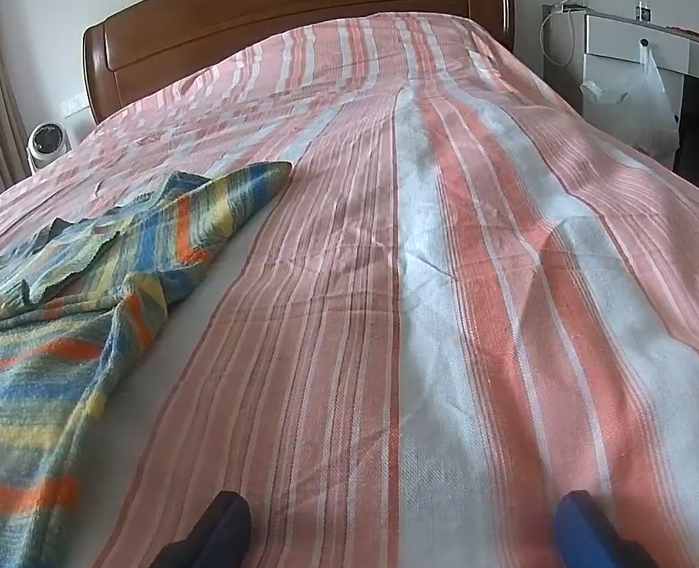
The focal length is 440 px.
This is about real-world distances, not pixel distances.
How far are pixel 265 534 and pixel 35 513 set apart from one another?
2.65 inches

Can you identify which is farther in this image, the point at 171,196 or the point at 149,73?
the point at 149,73

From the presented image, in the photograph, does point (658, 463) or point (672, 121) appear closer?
point (658, 463)

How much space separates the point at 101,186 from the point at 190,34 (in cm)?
135.9

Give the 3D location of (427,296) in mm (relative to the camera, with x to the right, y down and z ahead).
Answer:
(29, 4, 163)

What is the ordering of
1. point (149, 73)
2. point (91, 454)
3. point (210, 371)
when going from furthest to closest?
point (149, 73) > point (210, 371) > point (91, 454)

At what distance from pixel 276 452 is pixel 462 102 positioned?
1.381ft

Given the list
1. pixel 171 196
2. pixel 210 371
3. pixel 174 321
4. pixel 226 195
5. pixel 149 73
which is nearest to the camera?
pixel 210 371

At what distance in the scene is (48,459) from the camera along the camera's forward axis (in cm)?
10.3

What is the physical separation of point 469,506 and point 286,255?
0.15 metres

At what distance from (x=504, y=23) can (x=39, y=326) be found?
171.0cm

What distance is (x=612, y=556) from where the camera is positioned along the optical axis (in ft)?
0.19

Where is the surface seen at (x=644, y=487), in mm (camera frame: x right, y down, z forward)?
(72, 47, 81)

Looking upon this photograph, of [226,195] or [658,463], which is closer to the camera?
[658,463]

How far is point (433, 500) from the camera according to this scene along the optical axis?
91mm

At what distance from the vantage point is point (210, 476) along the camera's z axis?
0.10 metres

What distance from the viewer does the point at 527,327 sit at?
0.14 meters

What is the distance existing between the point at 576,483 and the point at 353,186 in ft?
0.72

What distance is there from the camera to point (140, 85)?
1.61 meters

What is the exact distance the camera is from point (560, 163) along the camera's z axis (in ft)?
0.87

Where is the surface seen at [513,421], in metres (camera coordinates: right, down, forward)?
(0.044, 0.036, 0.107)

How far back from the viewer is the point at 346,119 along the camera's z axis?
1.629 feet

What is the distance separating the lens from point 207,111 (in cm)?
107.2
